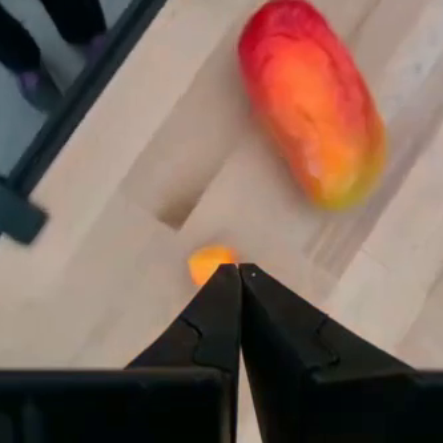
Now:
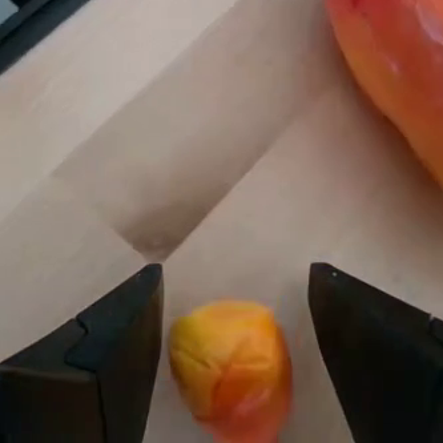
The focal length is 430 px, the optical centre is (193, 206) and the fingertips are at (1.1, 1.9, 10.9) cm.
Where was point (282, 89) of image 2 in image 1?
[228, 128]
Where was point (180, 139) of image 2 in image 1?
[179, 162]
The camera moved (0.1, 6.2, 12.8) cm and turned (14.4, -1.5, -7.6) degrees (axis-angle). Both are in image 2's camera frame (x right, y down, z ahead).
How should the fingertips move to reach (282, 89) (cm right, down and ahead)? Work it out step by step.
Same point in image 1: (228, 128)
Lens distortion: small
Corrected for the turn = (228, 128) rotated by (-14.4, 1.5, 7.6) degrees = (242, 243)
Parallax in y = 243 - 89 = 154 px
Pixels from centre = 243 - 206 = 37 px
Depth = (focal length · move down - pixels from centre · move ahead) / parallax = (430 · 6.2 - 37 · 12.8) / 154 = (2666 - 473.6) / 154 = 2192.4 / 154 = 14.2 cm
Right of the camera = (x - centre x) · depth / focal length = (282 - 193) · 14.2 / 430 = 2.9 cm
Down from the camera = (y - centre y) · depth / focal length = (89 - 206) · 14.2 / 430 = -3.9 cm
Offset = (right, down, depth) - fingertips = (2.9, -3.9, 14.2) - (1.1, 1.9, 10.9) = (1.8, -5.8, 3.3) cm
Would closing now pinch that exact spot? no
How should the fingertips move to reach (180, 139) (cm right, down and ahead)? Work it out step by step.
Same point in image 1: (179, 162)
Lens distortion: small
Corrected for the turn = (179, 162) rotated by (-14.4, 1.5, 7.6) degrees = (189, 270)
Parallax in y = 270 - 139 = 131 px
Pixels from centre = 270 - 206 = 64 px
Depth = (focal length · move down - pixels from centre · move ahead) / parallax = (430 · 6.2 - 64 · 12.8) / 131 = (2666 - 819.2) / 131 = 1846.8 / 131 = 14.1 cm
Right of the camera = (x - centre x) · depth / focal length = (180 - 193) · 14.1 / 430 = -0.4 cm
Down from the camera = (y - centre y) · depth / focal length = (139 - 206) · 14.1 / 430 = -2.2 cm
Offset = (right, down, depth) - fingertips = (-0.4, -2.2, 14.1) - (1.1, 1.9, 10.9) = (-1.5, -4.1, 3.2) cm
Would closing now pinch that exact spot? no
